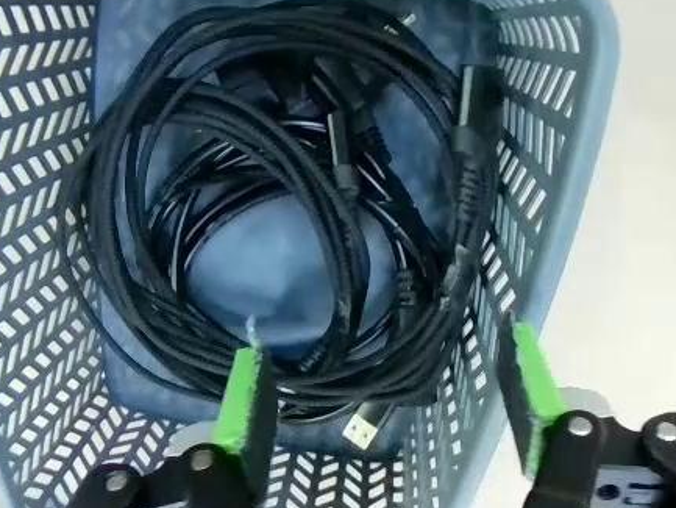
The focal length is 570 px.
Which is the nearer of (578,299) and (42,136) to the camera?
(42,136)

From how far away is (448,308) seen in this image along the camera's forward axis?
24.0 centimetres

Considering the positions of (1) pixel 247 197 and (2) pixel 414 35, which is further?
(1) pixel 247 197

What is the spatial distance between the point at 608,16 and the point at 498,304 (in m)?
0.108

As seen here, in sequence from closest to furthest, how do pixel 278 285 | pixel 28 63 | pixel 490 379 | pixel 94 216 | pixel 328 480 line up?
pixel 490 379 → pixel 28 63 → pixel 94 216 → pixel 278 285 → pixel 328 480

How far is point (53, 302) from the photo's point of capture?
277mm

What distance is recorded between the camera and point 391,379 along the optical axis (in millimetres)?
264

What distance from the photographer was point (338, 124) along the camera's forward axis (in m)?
0.240

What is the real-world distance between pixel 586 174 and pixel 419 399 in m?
0.159

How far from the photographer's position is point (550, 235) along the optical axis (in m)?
0.157

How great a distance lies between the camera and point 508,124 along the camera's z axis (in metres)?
0.215

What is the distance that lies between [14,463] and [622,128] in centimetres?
36.1

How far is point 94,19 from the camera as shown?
25.4cm

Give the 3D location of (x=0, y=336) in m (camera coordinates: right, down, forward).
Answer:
(-0.159, 0.041, 0.233)

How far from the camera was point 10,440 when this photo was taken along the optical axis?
0.250 metres

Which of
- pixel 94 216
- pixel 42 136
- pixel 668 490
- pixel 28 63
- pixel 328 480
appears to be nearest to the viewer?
pixel 668 490

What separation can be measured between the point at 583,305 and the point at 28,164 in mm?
296

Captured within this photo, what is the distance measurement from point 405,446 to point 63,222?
0.790 ft

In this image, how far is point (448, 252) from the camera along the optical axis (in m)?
0.276

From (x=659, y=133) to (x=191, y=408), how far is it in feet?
1.066

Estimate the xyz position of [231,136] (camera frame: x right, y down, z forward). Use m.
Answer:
(-0.046, -0.050, 0.238)

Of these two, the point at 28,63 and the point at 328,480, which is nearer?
the point at 28,63

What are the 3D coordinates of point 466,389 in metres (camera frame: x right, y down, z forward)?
(0.051, 0.054, 0.219)
